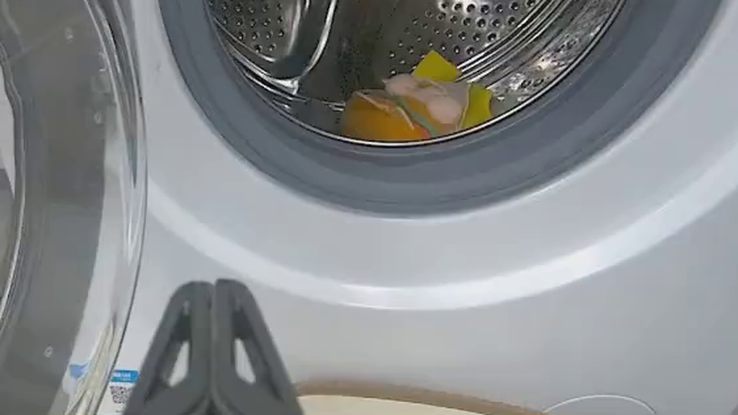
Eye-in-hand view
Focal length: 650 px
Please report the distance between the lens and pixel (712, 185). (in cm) 49.4
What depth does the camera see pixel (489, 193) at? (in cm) 49.9
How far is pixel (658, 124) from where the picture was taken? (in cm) 47.7
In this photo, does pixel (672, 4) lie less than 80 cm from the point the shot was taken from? yes
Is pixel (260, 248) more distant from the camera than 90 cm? no
